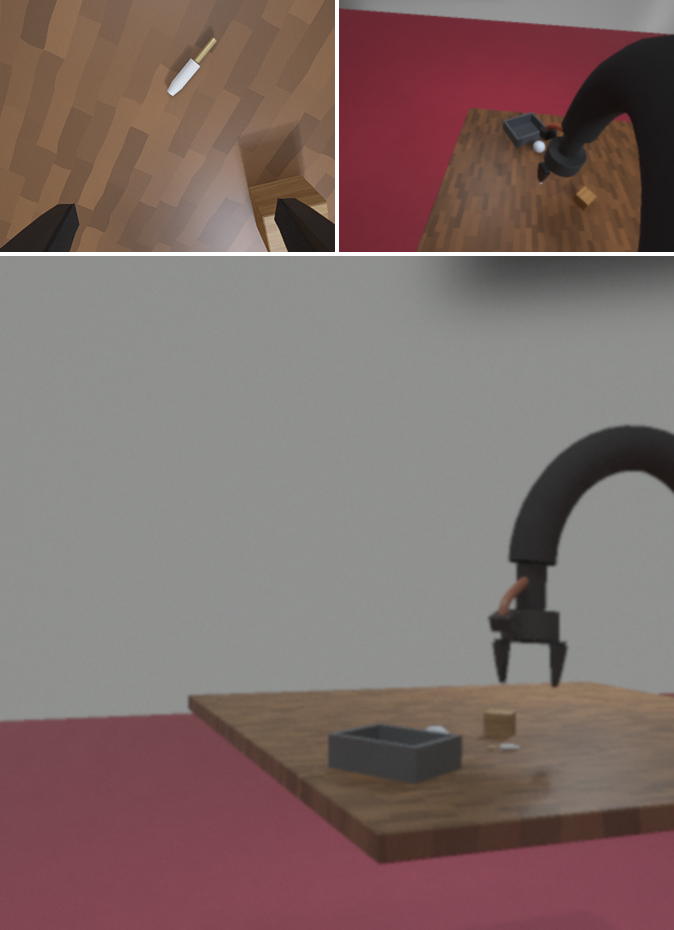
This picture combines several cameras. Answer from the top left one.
As for the surface at (161, 183) and the block located at (267, 206), the farther away is the surface at (161, 183).
The distance between the lens and the plug located at (190, 68) is 6.0 inches.
From where the picture was taken, the surface at (323, 158) is about 6.9 inches away.
Between the surface at (180, 249) and the surface at (78, 47), the lens is nearest to the surface at (78, 47).
The surface at (317, 71) appears at a camera distance of 6.2 inches.
Measured from the camera, the farther of the surface at (134, 71) and the surface at (221, 212) is the surface at (221, 212).
